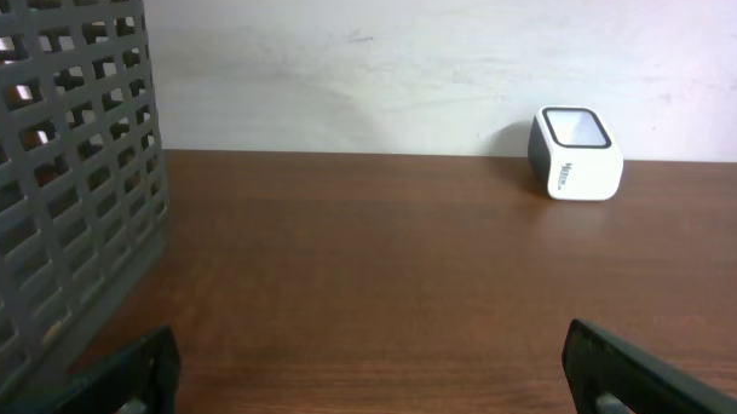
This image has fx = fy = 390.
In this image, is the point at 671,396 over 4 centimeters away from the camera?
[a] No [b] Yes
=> b
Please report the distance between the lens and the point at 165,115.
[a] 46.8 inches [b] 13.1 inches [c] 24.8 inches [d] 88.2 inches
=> c
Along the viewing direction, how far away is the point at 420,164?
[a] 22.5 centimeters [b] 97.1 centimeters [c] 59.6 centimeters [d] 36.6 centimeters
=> c
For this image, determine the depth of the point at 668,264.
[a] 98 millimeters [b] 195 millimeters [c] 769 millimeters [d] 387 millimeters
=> d
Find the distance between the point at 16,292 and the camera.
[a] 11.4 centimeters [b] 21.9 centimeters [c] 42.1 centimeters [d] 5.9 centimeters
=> b
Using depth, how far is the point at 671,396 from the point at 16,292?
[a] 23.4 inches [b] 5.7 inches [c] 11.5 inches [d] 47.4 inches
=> c
